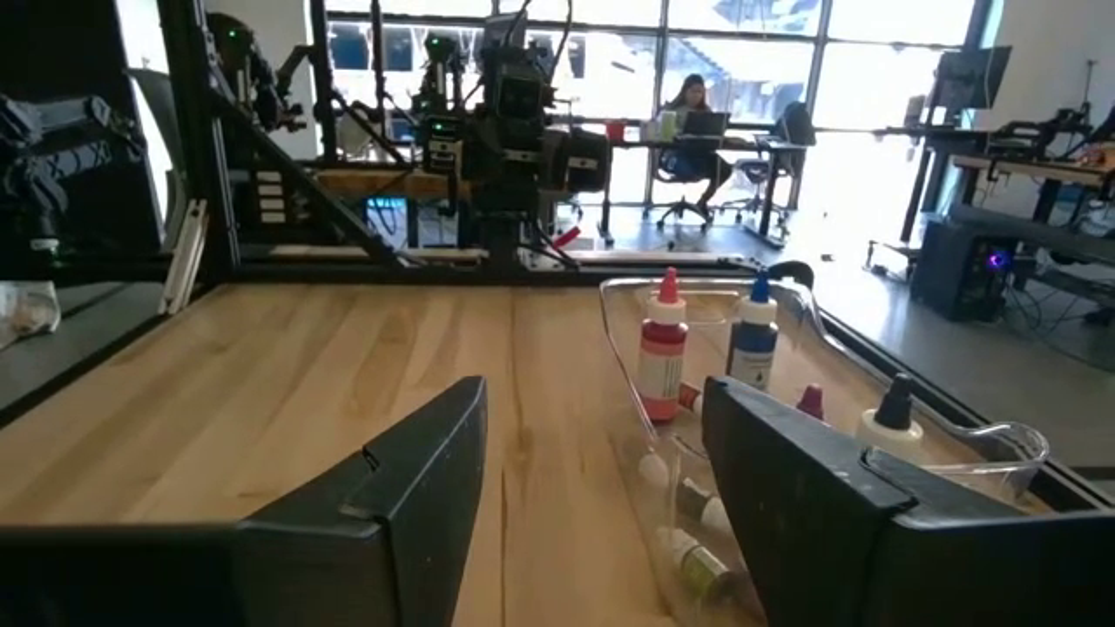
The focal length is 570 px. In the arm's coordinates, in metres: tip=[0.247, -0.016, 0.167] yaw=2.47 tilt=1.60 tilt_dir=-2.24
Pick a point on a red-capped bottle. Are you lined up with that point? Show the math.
Red-capped bottle: pixel (664, 324)
Where the gripper would land, going straight down: below the image
Error right in the image ≈ 0.068 m
Error up in the image ≈ 0.298 m
Image right, in the arm's axes = (cos(yaw), sin(yaw)) = (cos(2.47), sin(2.47)) = (-0.783, 0.622)
Image up, in the arm's axes = (-sin(yaw), cos(yaw)) = (-0.622, -0.783)
Move = error right * image right + error up * image up = 0.068 * (-0.783, 0.622) + 0.298 * (-0.622, -0.783) = (-0.239, -0.191) m
Target = tip + move = (0.247, -0.016) + (-0.239, -0.191) = (0.008, -0.207) m
Length of the move = sqrt((-0.239)^2 + (-0.191)^2) = 0.306 m
Lined up (within 0.02 m)? 0.306 >= 0.02, so no
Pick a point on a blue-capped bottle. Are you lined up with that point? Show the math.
Blue-capped bottle: pixel (756, 314)
Where the gripper would land, going straight down: below the image
Error right in the image ≈ 0.139 m
Error up in the image ≈ 0.307 m
Image right, in the arm's axes = (cos(yaw), sin(yaw)) = (cos(2.47), sin(2.47)) = (-0.783, 0.622)
Image up, in the arm's axes = (-sin(yaw), cos(yaw)) = (-0.622, -0.783)
Move = error right * image right + error up * image up = 0.139 * (-0.783, 0.622) + 0.307 * (-0.622, -0.783) = (-0.300, -0.154) m
Target = tip + move = (0.247, -0.016) + (-0.300, -0.154) = (-0.053, -0.170) m
Length of the move = sqrt((-0.300)^2 + (-0.154)^2) = 0.337 m
Lined up (within 0.02 m)? 0.337 >= 0.02, so no
